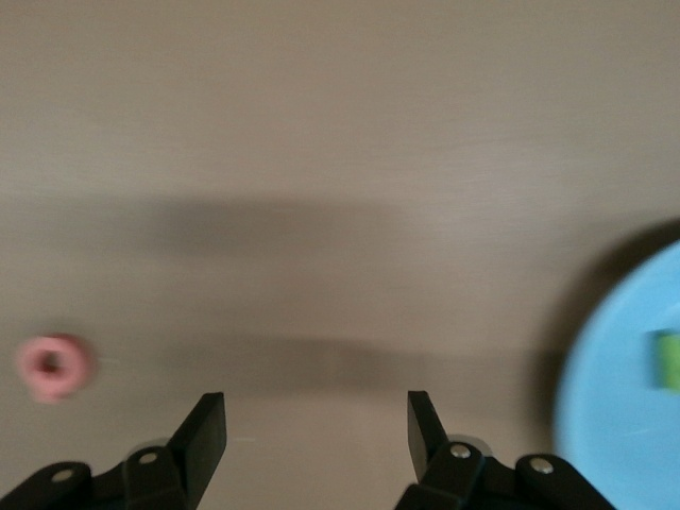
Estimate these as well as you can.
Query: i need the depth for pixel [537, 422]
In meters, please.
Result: 0.220 m or so.
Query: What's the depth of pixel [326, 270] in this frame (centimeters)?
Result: 22.0 cm, roughly.
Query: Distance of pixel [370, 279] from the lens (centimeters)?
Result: I'd say 21.9 cm.
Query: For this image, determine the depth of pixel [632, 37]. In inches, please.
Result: Approximately 7.9 in.
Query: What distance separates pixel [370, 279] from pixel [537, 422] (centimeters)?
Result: Roughly 11.9 cm in a straight line.
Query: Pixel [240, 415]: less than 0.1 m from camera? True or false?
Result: false
